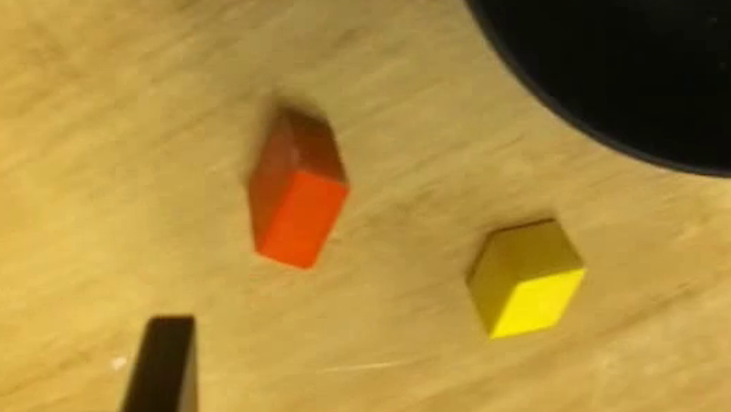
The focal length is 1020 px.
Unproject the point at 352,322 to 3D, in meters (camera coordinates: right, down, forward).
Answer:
(-0.004, 0.037, 0.323)

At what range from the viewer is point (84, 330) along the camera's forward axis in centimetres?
30.9

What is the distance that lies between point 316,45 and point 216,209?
0.057 m

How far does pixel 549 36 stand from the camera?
0.770 ft

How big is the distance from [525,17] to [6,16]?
130 mm

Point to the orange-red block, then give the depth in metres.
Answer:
[298,192], 0.259 metres

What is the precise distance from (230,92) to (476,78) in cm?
6.8

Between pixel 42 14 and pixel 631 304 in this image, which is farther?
pixel 631 304

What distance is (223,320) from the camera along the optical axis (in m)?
0.315

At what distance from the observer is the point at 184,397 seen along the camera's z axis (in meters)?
0.132

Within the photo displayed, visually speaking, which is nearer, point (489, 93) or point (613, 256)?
point (489, 93)

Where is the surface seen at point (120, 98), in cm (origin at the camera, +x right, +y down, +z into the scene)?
(-6.6, -2.9, 27.4)

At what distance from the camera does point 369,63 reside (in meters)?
0.281

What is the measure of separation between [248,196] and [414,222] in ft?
0.170

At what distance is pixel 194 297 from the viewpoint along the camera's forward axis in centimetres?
30.9

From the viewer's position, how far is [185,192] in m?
0.291

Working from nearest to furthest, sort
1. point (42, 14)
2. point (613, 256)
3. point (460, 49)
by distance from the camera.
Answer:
point (42, 14) < point (460, 49) < point (613, 256)

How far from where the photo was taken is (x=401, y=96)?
0.287 meters
